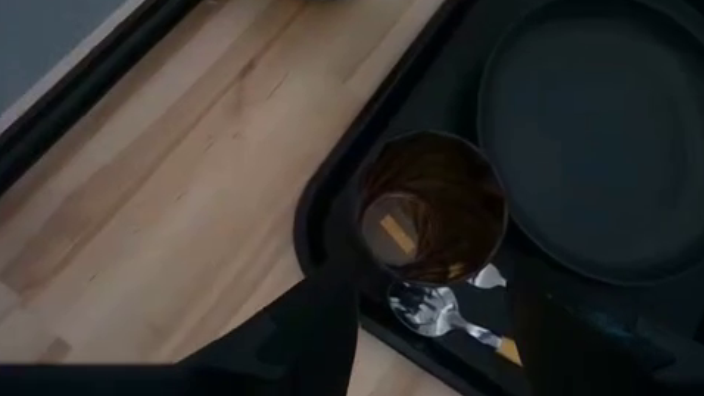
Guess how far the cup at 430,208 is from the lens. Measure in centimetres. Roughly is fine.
36
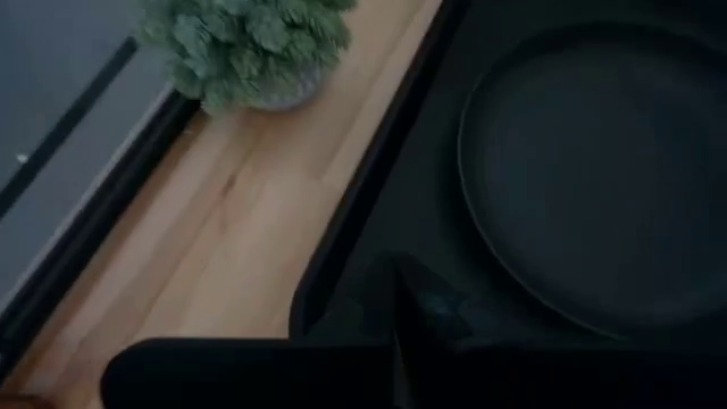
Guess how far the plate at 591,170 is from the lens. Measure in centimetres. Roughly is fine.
29
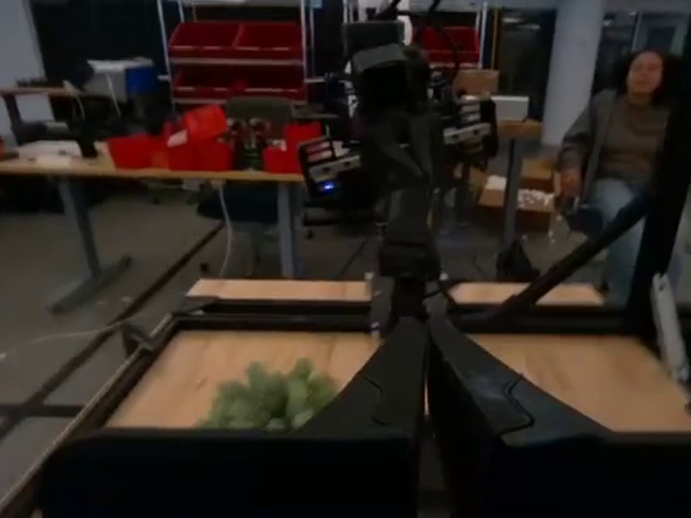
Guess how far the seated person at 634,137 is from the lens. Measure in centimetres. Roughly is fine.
226
